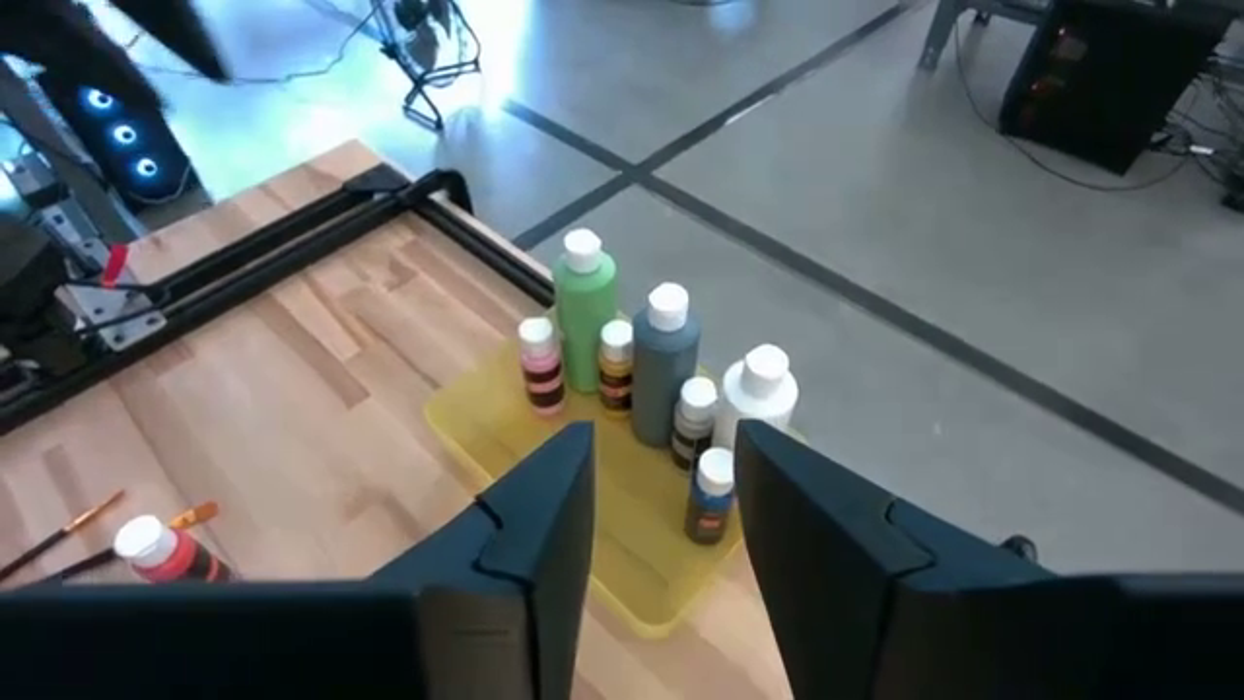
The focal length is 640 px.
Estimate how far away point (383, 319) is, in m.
0.65
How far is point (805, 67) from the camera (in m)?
2.72
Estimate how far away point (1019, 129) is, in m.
2.33
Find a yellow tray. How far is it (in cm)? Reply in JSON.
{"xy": [654, 566], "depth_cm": 48.1}
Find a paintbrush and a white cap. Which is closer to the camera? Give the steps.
Paintbrush: pixel (88, 516), depth: about 50.7 cm
White cap: pixel (667, 298), depth: about 43.6 cm
Comparison: 43.6 < 50.7
Answer: white cap
